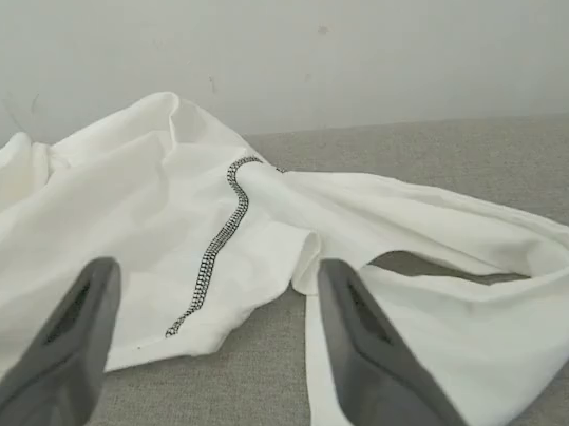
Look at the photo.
> What is the distance between the camera and point (223,410)?
A: 236 millimetres
B: 413 millimetres
A
> How far apart, point to point, are point (76,124) and point (69,348)?
A: 614 millimetres
B: 411 millimetres
A
> How far from the camera would you say point (531,292) is?
A: 334 millimetres
B: 233 millimetres
B
> I want the one farther from the camera, point (69,348) or point (140,422).
A: point (69,348)
B: point (140,422)
B
> Find the distance between point (549,38) and the camera.
A: 548 millimetres
B: 350 millimetres
A
> Find the depth of point (76,124).
A: 2783 millimetres
B: 634 millimetres
C: 1328 millimetres
B
> Give me the range from the camera to point (154,398).
A: 122 millimetres
B: 243 millimetres
B
